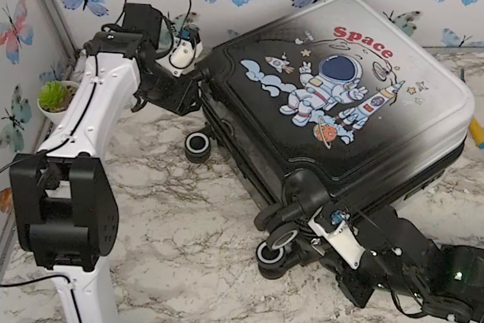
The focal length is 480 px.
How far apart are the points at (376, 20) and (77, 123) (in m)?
0.62
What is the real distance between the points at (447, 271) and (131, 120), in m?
0.76
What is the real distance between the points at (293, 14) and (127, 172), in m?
0.48
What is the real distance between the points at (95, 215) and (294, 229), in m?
0.31
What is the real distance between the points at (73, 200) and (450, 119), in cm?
59.8
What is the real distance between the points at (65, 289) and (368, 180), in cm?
44.1
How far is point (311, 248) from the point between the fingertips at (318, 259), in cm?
2.2
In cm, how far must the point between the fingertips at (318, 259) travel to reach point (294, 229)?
9.3
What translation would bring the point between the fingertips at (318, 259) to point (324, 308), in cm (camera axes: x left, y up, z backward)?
-1.4, -10.7, -6.4
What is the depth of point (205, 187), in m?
0.99
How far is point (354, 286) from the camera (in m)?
0.68
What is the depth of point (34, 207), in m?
0.52
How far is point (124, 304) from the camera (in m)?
0.85
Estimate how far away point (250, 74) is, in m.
0.87
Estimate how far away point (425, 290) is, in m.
0.58
